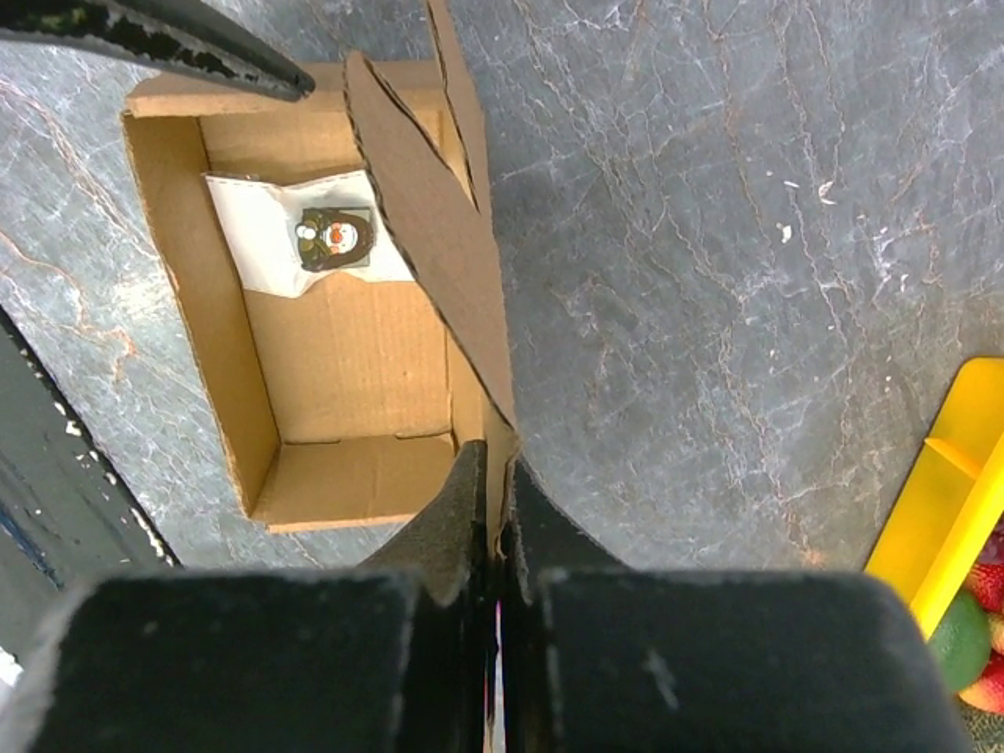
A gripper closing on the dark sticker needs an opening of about three centimetres.
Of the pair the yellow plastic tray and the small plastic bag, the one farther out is the yellow plastic tray.
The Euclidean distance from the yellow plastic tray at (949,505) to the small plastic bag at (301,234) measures thirty-seven centimetres.
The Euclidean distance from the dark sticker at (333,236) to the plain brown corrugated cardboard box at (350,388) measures eight centimetres.
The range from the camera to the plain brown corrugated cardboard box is twenty-nine centimetres.
